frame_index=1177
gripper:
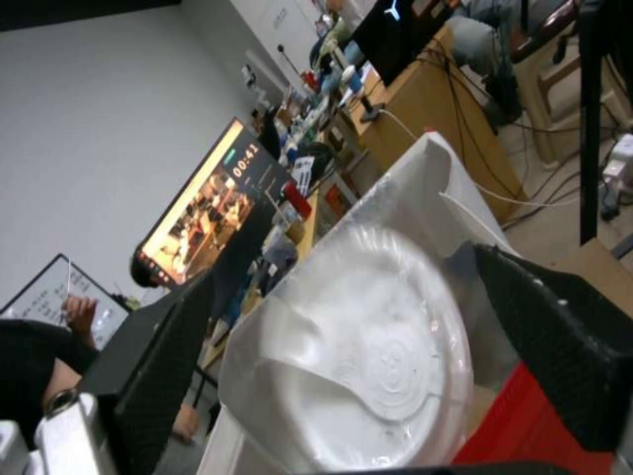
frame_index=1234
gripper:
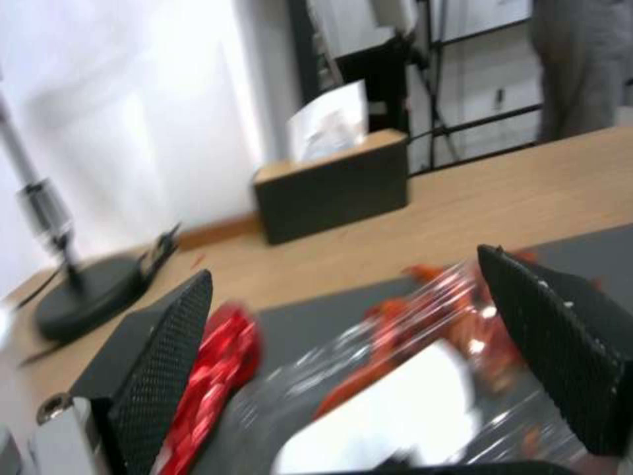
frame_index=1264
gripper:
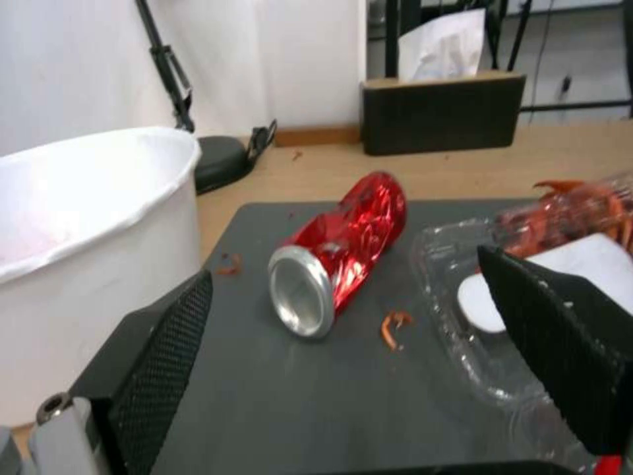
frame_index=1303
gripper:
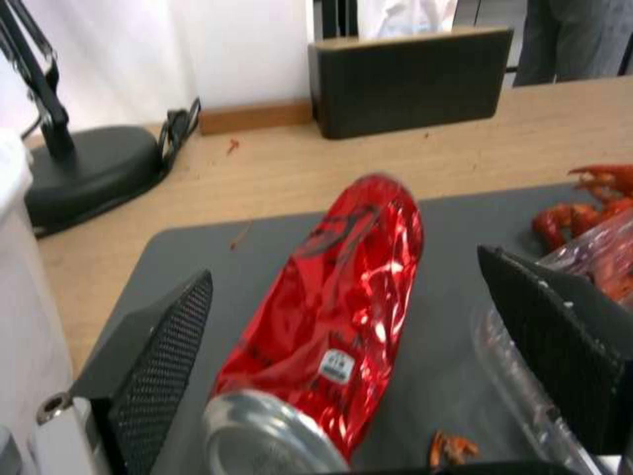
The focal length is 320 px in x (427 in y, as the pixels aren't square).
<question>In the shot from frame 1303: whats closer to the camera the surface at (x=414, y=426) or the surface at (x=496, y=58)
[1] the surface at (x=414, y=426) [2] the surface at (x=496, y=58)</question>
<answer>1</answer>
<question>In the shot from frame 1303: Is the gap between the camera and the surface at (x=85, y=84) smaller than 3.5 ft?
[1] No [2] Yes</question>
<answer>2</answer>
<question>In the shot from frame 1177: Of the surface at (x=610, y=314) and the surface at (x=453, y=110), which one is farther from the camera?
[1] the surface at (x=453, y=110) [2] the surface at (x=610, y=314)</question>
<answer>1</answer>
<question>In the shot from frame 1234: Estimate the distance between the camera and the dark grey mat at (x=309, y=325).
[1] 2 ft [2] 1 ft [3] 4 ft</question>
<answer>2</answer>
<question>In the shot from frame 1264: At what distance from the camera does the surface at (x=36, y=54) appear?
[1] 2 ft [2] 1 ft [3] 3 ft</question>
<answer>1</answer>
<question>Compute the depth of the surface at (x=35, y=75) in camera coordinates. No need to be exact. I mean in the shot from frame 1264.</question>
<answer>2 ft</answer>
